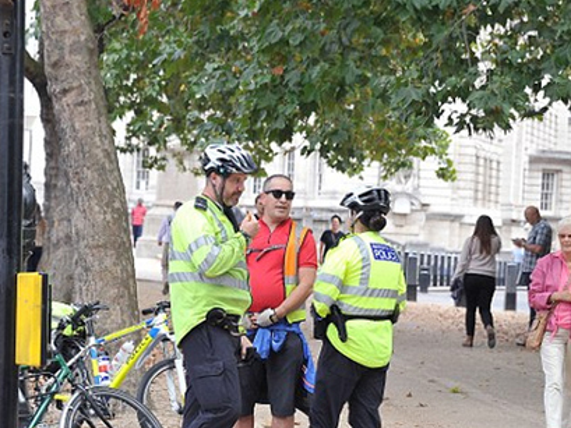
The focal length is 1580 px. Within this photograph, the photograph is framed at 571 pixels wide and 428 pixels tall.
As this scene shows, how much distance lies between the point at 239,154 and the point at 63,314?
2980mm

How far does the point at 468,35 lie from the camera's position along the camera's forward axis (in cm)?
1576

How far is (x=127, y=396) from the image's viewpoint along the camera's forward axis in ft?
27.8

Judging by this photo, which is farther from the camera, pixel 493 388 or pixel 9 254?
pixel 493 388

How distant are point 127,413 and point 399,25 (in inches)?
367

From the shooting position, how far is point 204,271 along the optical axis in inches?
302

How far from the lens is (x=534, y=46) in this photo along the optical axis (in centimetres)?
1504

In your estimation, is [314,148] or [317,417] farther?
[314,148]

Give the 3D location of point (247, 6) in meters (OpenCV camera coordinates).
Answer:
(-0.48, -2.65, 20.23)

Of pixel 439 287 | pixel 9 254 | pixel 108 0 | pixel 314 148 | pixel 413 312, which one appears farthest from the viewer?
pixel 439 287

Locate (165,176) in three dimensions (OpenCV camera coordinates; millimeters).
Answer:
(-3723, -1168, 49018)

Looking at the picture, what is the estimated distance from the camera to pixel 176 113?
2816cm

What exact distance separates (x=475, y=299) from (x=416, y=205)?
42819 millimetres

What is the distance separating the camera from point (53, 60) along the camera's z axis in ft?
40.9

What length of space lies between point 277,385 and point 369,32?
7.89 metres

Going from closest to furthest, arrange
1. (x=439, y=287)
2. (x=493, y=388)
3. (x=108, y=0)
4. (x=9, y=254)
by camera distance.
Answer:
1. (x=9, y=254)
2. (x=493, y=388)
3. (x=108, y=0)
4. (x=439, y=287)

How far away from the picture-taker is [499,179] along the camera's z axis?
73399mm

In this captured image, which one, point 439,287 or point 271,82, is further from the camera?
point 439,287

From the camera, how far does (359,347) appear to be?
856cm

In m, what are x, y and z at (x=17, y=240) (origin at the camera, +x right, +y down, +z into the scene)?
(-0.94, 0.09, 5.53)

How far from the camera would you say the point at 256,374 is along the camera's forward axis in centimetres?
926

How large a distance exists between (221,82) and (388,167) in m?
16.6

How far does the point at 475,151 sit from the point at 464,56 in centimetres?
5359
